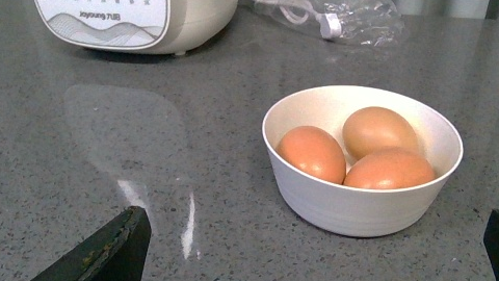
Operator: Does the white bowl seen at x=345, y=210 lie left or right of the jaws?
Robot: The answer is right.
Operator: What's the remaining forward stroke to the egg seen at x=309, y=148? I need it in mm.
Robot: 131 millimetres or so.
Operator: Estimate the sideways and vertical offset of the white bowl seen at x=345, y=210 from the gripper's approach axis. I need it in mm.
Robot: You'd move 28 millimetres to the right and 76 millimetres down.
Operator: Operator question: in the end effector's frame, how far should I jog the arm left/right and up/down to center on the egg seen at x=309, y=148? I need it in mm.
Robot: To line the gripper up with the egg seen at x=309, y=148 in its own frame, it should move 11 millimetres to the right and 64 millimetres down.
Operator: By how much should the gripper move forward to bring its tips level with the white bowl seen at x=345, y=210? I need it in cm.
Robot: 8.9 centimetres forward.
